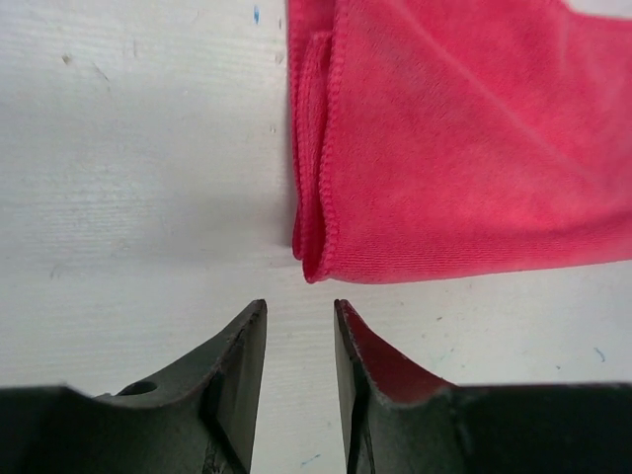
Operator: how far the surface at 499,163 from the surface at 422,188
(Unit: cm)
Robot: ~4.7 cm
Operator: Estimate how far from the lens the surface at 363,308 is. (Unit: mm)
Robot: That's 233 mm.
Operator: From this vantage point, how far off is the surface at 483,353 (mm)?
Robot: Roughly 280 mm.
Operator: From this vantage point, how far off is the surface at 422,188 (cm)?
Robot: I'd say 20.4 cm.
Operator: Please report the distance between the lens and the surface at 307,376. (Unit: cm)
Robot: Approximately 23.8 cm.
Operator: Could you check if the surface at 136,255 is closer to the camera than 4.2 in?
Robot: nope
